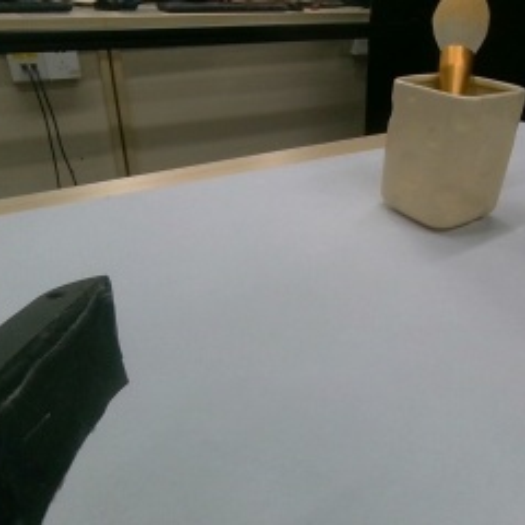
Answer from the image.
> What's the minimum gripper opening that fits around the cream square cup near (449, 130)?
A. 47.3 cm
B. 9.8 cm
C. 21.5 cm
B
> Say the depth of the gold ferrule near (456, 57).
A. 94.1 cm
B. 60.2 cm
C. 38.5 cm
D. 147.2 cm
C
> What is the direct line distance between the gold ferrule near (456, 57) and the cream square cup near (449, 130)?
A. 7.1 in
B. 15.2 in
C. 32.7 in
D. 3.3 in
D
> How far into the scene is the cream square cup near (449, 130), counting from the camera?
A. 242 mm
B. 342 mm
B
